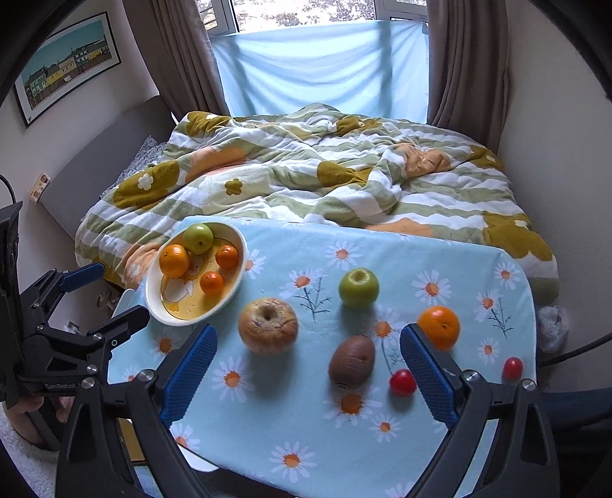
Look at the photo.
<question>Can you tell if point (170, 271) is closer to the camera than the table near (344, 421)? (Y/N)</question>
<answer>N</answer>
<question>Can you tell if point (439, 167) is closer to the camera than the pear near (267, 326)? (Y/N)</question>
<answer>N</answer>
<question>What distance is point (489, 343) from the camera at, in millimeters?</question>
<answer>About 240mm</answer>
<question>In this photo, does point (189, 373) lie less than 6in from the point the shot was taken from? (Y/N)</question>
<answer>Y</answer>
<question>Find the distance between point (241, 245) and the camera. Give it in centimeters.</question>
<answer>About 36cm</answer>
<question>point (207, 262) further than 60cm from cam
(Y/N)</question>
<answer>N</answer>
